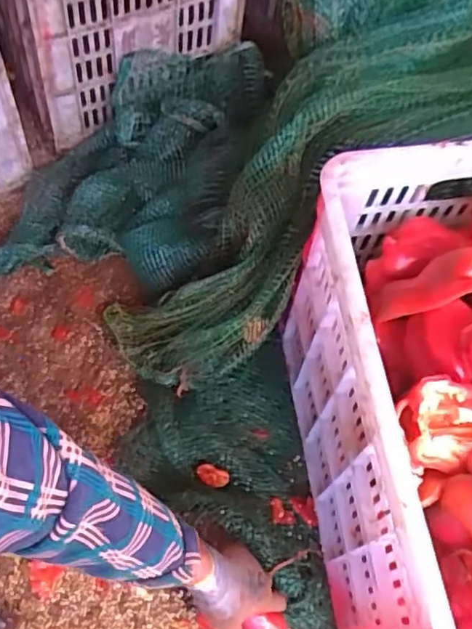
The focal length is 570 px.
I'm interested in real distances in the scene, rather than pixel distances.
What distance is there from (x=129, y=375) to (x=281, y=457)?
0.241 m

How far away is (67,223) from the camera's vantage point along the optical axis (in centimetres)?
88.2

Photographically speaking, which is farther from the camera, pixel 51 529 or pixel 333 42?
pixel 333 42

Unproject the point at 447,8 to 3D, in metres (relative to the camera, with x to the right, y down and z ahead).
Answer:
(0.265, -0.384, 0.904)

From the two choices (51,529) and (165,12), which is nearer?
(51,529)

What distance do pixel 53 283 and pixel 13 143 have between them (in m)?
0.213

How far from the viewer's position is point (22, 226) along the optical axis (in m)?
0.895

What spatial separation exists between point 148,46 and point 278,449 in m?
0.626

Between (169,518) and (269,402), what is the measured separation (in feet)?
1.099

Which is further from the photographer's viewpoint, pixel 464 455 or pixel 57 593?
pixel 57 593

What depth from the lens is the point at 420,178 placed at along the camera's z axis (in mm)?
682

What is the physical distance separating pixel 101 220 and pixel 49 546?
0.601 meters

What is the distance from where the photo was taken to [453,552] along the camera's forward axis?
56.1 centimetres

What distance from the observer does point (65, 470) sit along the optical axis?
14.08 inches

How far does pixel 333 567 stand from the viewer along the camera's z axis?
2.200 feet

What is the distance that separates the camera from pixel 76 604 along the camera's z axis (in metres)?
0.631

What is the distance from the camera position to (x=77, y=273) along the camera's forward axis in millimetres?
887

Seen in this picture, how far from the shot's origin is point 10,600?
620 millimetres

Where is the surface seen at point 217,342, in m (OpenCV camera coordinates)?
(-0.027, 0.041, 0.734)

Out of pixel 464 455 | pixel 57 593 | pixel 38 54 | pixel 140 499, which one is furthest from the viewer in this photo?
pixel 38 54

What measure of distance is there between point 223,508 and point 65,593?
0.748 ft

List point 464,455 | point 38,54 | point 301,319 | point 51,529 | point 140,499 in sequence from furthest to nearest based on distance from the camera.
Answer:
point 38,54 → point 301,319 → point 464,455 → point 140,499 → point 51,529

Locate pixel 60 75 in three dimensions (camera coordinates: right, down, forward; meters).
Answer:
(-0.262, -0.332, 0.883)
